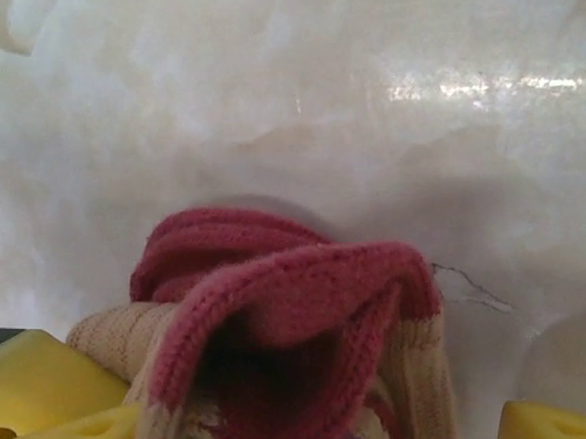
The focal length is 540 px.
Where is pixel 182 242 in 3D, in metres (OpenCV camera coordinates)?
(-0.024, 0.005, 0.121)

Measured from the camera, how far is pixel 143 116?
138 mm

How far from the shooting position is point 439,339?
91 millimetres

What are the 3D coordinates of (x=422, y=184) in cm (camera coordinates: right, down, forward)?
(2.4, -0.7, 9.8)

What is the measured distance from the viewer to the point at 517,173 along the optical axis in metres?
0.09

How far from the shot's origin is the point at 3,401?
0.10 metres

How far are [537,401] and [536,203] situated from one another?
1.48 inches

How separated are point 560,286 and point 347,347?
3.9cm

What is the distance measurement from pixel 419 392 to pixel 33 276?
150mm

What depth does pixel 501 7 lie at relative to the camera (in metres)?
0.08

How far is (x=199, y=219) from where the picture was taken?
0.398 feet

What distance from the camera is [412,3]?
0.09 m

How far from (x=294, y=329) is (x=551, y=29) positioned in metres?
0.06

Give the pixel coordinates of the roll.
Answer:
(291, 343)

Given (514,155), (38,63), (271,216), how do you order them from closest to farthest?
(514,155) → (271,216) → (38,63)

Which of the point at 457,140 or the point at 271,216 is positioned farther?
the point at 271,216

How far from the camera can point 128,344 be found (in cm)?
11.9
